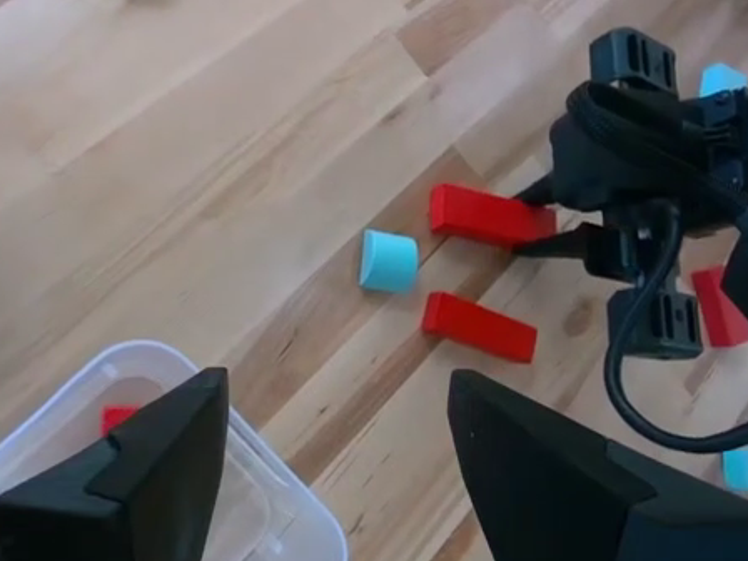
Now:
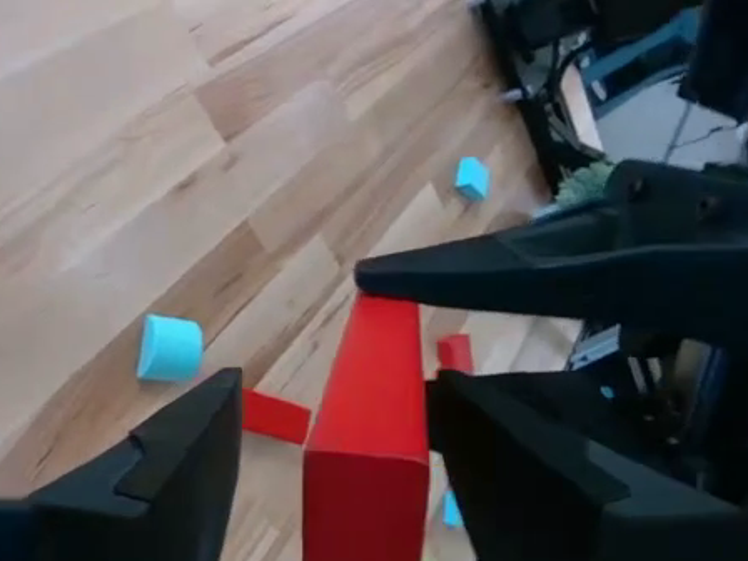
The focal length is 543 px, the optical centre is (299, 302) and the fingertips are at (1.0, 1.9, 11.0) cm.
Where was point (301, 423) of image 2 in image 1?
[528, 341]
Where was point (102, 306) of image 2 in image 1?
[327, 221]
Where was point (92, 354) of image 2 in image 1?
[320, 263]
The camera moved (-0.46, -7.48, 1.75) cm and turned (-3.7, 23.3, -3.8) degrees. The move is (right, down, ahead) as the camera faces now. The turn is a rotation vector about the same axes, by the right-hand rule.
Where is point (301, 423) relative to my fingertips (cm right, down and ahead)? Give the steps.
In image 1: (528, 341)
Lens distortion: small
Without the rotation = (528, 341) rotated by (3.7, -23.3, 3.8) degrees = (293, 311)
Disparity in y = 311 - 423 = -112 px
Pixels from centre = 311 - 302 = 9 px
Depth = (focal length * move down - pixels from centre * move ahead) / disparity = (543 * (-7.48) - 9 * 1.75) / (-112) = (-4061.64 - 15.75) / (-112) = -4077.39 / (-112) = 36.4 cm
Right of the camera = (x - centre x) * depth / focal length = (301 - 299) * 36.4 / 543 = 0.1 cm
Down from the camera = (y - centre y) * depth / focal length = (423 - 302) * 36.4 / 543 = 8.1 cm
Offset = (right, down, depth) - fingertips = (0.1, 8.1, 36.4) - (1.0, 1.9, 11.0) = (-0.9, 6.2, 25.4) cm
Is that point where the fingertips would close? no
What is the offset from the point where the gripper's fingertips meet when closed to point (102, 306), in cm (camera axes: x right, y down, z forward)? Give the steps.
In image 1: (327, 221)
Lens distortion: small
Without the rotation = (327, 221) rotated by (3.7, -23.3, 3.8) degrees = (104, 172)
Disparity in y = 172 - 306 = -134 px
Pixels from centre = 172 - 302 = -130 px
Depth = (focal length * move down - pixels from centre * move ahead) / disparity = (543 * (-7.48) - (-130) * 1.75) / (-134) = (-4061.64 - (-227.5)) / (-134) = -3834.14 / (-134) = 28.6 cm
Right of the camera = (x - centre x) * depth / focal length = (102 - 299) * 28.6 / 543 = -10.4 cm
Down from the camera = (y - centre y) * depth / focal length = (306 - 302) * 28.6 / 543 = 0.2 cm
Offset = (right, down, depth) - fingertips = (-10.4, 0.2, 28.6) - (1.0, 1.9, 11.0) = (-11.4, -1.7, 17.6) cm
Is that point where the fingertips would close? no
